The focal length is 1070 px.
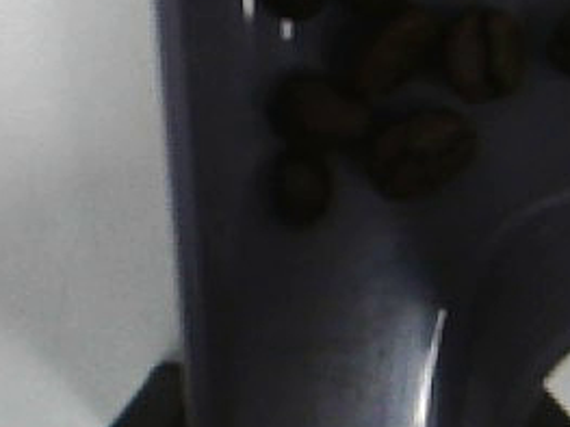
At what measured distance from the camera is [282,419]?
5.43 inches

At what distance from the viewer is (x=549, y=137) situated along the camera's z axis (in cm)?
12.9

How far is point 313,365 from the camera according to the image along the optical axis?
0.136 meters

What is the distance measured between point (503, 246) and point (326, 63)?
0.108ft

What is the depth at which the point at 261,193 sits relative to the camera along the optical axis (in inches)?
5.08

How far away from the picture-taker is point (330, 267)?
0.133m

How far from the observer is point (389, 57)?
0.120 meters

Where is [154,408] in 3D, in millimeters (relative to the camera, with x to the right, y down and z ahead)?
(-13, 19, 106)

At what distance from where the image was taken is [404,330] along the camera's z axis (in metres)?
0.136

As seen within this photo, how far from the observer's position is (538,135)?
129 mm

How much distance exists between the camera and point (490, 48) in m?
0.121

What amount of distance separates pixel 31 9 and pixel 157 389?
0.157ft

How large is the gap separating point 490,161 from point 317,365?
3.4cm

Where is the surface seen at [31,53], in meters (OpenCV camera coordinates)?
(-0.030, -0.019, 0.129)

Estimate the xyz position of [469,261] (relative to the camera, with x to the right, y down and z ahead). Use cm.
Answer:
(2.3, 0.6, 13.4)
